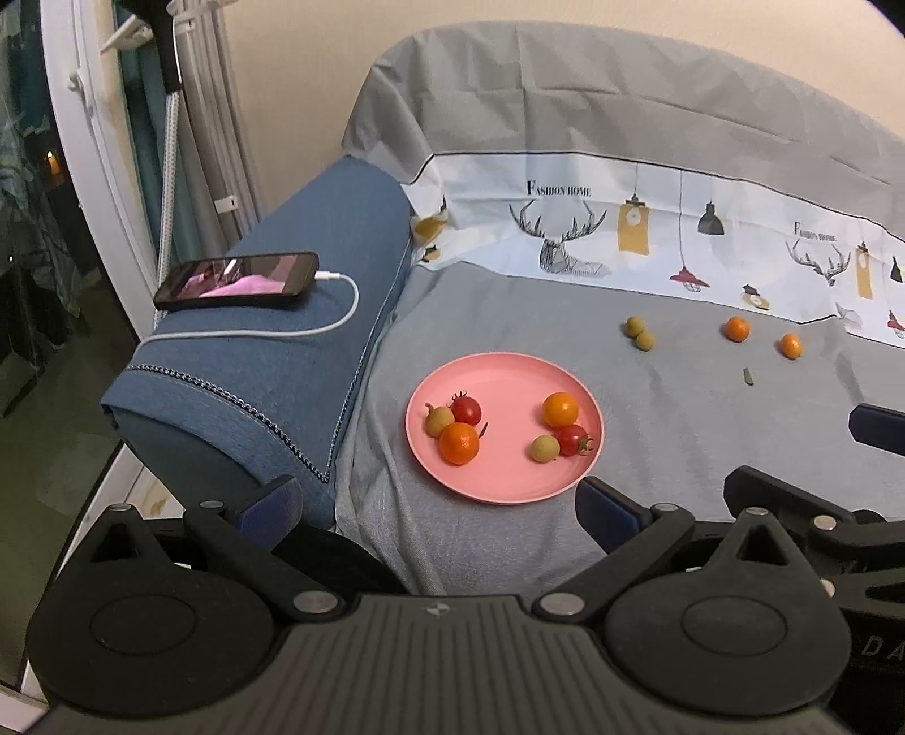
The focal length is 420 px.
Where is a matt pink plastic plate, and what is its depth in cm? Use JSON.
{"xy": [504, 487], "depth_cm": 37.6}
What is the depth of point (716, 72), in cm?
52.0
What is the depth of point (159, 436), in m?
0.26
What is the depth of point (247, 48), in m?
0.72
